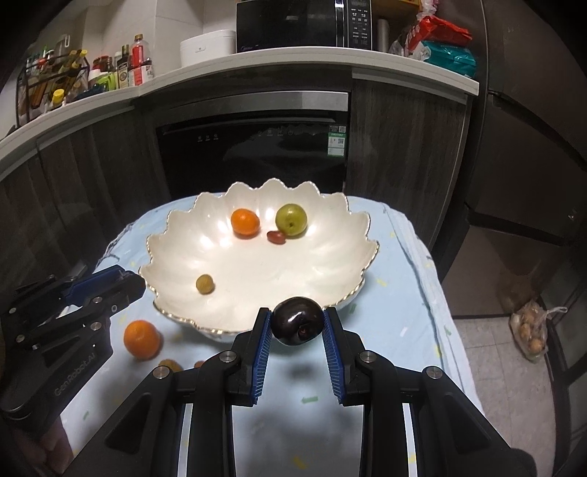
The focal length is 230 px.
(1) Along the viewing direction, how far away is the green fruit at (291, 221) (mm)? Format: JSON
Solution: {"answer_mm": 322}
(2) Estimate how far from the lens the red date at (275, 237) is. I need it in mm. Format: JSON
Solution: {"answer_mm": 328}
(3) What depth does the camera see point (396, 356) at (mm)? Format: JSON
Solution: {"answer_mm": 196}
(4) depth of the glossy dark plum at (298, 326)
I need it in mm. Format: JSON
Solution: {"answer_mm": 109}
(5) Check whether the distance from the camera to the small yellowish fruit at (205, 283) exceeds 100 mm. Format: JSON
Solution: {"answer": true}
